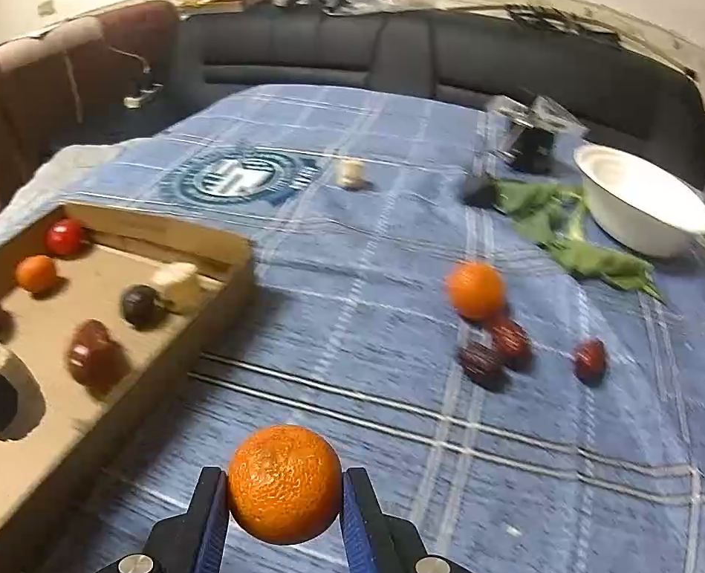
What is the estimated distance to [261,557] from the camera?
0.520 feet

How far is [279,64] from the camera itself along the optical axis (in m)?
1.329

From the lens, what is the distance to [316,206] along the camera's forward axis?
0.374m

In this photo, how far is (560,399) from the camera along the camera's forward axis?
23.0 centimetres

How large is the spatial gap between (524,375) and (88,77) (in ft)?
5.389

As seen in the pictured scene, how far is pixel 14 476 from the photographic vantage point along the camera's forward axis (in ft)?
0.549

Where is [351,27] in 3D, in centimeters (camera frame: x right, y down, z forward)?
(2.6, -77.7, 121.0)

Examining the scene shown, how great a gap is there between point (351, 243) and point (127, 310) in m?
0.162

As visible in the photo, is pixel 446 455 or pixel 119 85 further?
pixel 119 85

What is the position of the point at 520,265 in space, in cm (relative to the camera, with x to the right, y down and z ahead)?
(12.1, -1.8, 31.6)

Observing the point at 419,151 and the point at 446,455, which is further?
the point at 419,151

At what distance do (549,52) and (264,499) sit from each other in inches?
51.82

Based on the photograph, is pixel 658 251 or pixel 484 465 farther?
pixel 658 251

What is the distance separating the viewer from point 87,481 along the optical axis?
170 mm

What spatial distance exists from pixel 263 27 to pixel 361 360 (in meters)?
1.406

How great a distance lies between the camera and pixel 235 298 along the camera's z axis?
10.21 inches

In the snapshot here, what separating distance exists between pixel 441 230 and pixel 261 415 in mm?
208

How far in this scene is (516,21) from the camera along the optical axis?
110.3 cm

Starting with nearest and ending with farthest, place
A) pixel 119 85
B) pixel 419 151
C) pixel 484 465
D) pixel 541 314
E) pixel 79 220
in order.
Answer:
pixel 484 465, pixel 541 314, pixel 79 220, pixel 419 151, pixel 119 85

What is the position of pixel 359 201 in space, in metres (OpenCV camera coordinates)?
(0.007, -0.072, 0.383)

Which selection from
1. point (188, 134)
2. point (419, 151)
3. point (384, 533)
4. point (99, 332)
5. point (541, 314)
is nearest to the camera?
point (384, 533)

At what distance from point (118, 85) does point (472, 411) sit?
1.683 m

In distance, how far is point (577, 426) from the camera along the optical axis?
216 mm
